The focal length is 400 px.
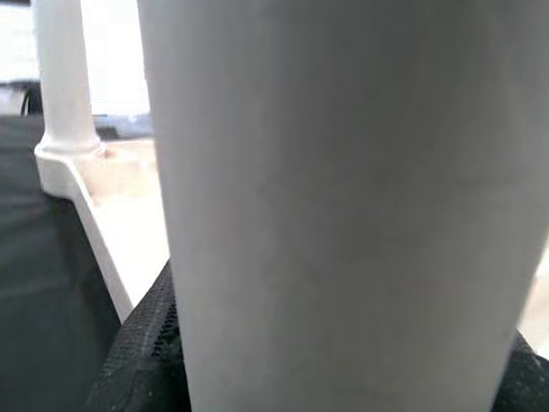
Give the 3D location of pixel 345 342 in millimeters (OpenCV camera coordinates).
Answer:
(9, 18, 53)

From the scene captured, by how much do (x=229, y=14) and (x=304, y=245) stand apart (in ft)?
0.086

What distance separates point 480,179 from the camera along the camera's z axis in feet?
0.144

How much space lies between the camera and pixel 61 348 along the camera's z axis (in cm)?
19.9

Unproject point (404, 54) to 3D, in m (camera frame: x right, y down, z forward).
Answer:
(0.012, -0.014, 0.038)

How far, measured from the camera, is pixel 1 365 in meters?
0.188

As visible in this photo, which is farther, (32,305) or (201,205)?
(32,305)

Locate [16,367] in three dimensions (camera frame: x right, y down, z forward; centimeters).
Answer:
(-12.1, 7.5, 18.8)

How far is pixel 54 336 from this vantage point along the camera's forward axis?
0.205 meters

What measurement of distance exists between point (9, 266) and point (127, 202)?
0.328 ft

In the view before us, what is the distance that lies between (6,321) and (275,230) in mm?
225

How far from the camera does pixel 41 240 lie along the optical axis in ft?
0.928

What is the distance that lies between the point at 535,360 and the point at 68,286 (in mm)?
241

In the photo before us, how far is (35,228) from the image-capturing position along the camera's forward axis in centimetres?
29.6

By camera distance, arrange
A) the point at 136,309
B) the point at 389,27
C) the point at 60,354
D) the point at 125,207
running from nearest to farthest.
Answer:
the point at 389,27
the point at 136,309
the point at 60,354
the point at 125,207

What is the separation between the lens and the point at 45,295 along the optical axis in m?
0.232

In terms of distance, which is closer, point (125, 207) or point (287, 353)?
point (287, 353)

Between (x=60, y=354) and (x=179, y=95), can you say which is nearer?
(x=179, y=95)

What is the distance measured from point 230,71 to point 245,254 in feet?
0.071

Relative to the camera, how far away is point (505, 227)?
0.156 feet

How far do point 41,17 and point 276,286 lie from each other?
13.28 inches

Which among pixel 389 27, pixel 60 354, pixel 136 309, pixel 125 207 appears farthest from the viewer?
pixel 125 207

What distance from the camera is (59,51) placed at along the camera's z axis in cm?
30.3
